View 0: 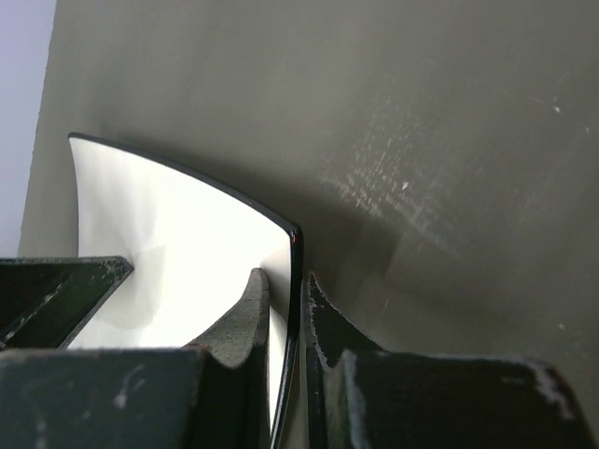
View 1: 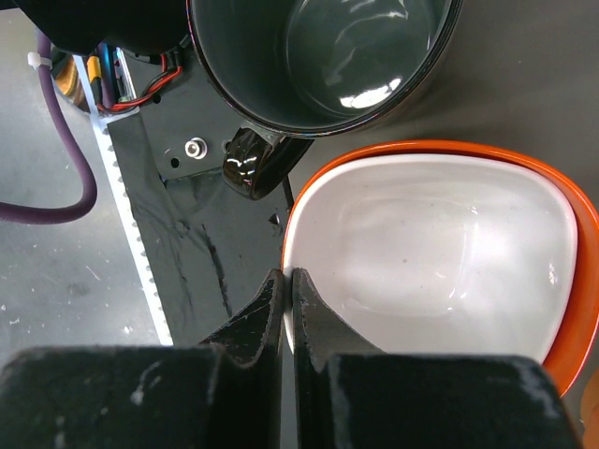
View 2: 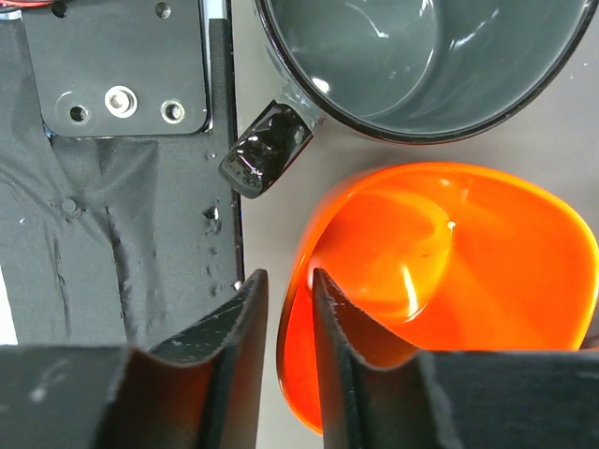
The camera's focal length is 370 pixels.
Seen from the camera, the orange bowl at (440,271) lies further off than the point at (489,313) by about 1 inch.
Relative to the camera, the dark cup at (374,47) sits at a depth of 7 inches.
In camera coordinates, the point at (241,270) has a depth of 8 inches.
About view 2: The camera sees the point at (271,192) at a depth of 7 inches.
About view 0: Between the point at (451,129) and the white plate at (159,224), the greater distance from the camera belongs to the white plate at (159,224).
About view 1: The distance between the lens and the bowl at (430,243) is 7 inches.
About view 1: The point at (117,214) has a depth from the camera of 10 inches.
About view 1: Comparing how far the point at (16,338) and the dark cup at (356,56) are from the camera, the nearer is the dark cup at (356,56).
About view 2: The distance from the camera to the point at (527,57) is 4 inches.
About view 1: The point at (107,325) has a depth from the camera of 11 inches.
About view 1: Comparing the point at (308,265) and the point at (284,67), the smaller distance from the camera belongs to the point at (308,265).
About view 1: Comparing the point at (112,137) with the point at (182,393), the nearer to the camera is the point at (182,393).
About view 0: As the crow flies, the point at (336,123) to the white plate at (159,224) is 5 inches.
